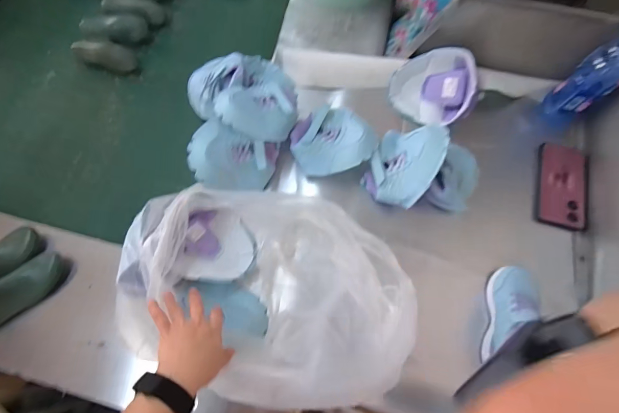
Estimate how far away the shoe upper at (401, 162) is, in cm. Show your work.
Edges: (427, 125), (383, 204)
True span ≈ 15.9 cm
Apparent span = √((427 − 383)² + (204 − 125)²) = 90 px
Focal length ≈ 350 px
Distance from the camera = focal length × true span ÷ apparent span = 350 × 15.9 ÷ 90 = 61.8 cm
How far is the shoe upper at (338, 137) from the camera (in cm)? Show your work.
Edges: (290, 141), (377, 141)
True span ≈ 16.9 cm
Apparent span = 377 − 290 = 87 px
Distance from the camera = focal length × true span ÷ apparent span = 350 × 16.9 ÷ 87 = 68.0 cm
